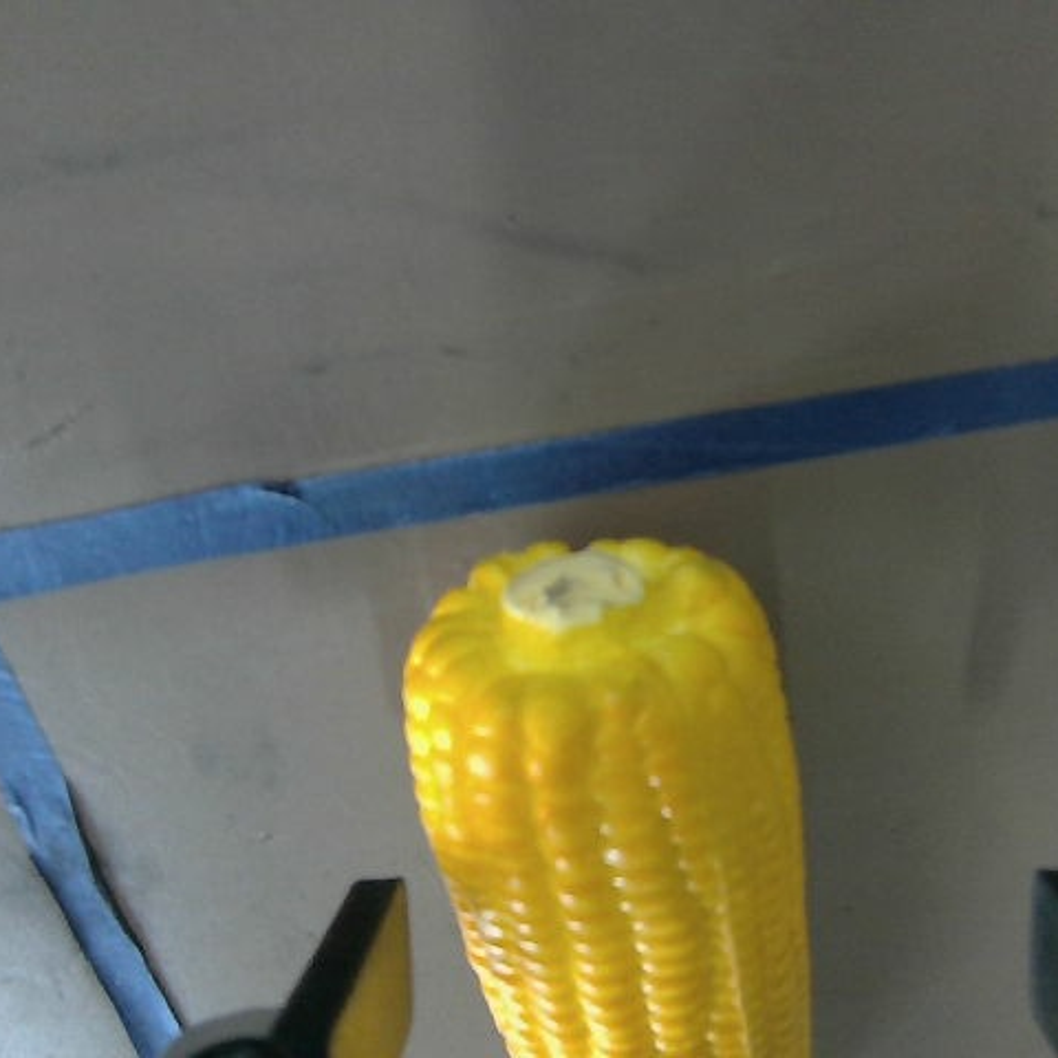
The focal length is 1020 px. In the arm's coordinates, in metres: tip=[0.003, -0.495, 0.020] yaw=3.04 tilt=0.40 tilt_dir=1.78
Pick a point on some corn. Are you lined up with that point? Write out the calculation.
Corn: pixel (605, 765)
Going straight down, the gripper lands at: (710, 898)
Offset right in the picture ≈ -0.018 m
Offset up in the picture ≈ 0.046 m
Picture right, in the arm's axes = (cos(yaw), sin(yaw)) = (cos(3.04), sin(3.04)) = (-0.995, 0.101)
Picture up, in the arm's axes = (-sin(yaw), cos(yaw)) = (-0.101, -0.995)
Move = offset right · picture right + offset up · picture up = -0.018 · (-0.995, 0.101) + 0.046 · (-0.101, -0.995) = (0.013, -0.048) m
Target = tip + move = (0.003, -0.495) + (0.013, -0.048) = (0.016, -0.543) m
Distance to move = √(0.013² + (-0.048)²) = 0.050 m
Lined up (within 0.02 m)? 0.050 ≥ 0.02, so no
